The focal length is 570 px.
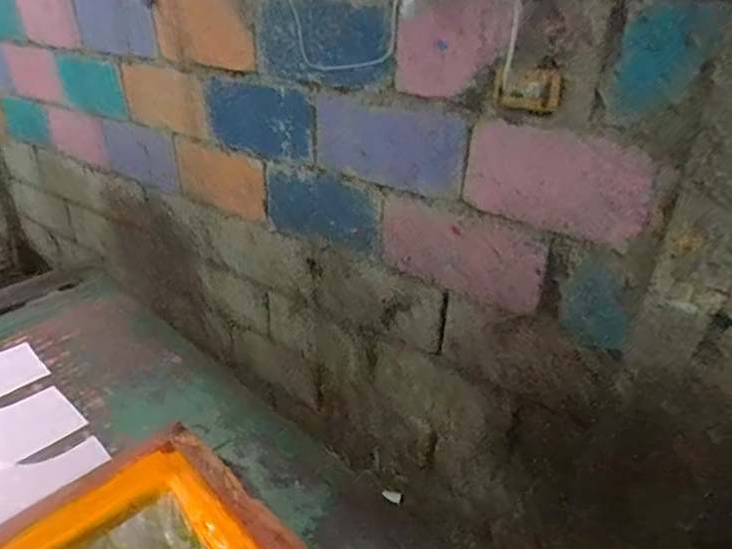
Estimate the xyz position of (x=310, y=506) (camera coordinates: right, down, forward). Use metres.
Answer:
(-0.070, 0.289, 0.704)

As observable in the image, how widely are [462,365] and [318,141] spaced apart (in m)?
0.690

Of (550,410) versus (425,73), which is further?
(550,410)

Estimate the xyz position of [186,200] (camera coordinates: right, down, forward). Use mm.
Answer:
(-629, -260, 1950)

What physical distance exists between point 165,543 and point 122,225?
5.987ft

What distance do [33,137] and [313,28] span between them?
1.782m

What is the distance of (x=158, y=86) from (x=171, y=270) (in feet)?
2.296

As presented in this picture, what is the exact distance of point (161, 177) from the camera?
1.986 m

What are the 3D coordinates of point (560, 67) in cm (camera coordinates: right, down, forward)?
(34.9, -37.4, 105.4)

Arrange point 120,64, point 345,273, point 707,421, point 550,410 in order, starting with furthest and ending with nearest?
point 120,64 > point 345,273 > point 550,410 > point 707,421

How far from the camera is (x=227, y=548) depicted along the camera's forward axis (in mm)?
650

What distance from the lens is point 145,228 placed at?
2.164 metres

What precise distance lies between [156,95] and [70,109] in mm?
595

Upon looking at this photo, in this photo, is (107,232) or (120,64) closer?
(120,64)

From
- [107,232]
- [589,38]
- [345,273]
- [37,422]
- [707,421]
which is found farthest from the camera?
[107,232]

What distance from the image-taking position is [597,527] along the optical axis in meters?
1.443

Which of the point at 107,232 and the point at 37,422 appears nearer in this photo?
the point at 37,422

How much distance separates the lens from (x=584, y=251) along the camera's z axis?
3.764ft

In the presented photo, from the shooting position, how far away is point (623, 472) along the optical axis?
135.7 cm

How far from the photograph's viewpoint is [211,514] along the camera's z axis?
2.255ft

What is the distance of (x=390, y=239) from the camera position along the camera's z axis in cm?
144.0

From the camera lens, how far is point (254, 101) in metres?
1.568

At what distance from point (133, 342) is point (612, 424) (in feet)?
3.415
